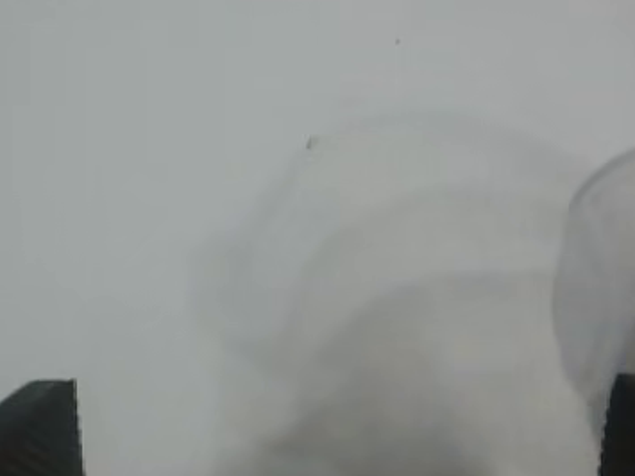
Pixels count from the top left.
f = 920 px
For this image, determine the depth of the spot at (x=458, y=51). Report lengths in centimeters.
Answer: about 23.4 centimeters
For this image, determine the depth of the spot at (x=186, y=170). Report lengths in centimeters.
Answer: about 22.0 centimeters
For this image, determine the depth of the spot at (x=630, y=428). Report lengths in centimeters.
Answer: about 11.1 centimeters
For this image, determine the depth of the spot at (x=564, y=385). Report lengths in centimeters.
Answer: about 18.2 centimeters
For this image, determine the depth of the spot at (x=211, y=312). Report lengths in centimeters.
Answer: about 19.7 centimeters
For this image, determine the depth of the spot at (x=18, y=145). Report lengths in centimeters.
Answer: about 23.0 centimeters
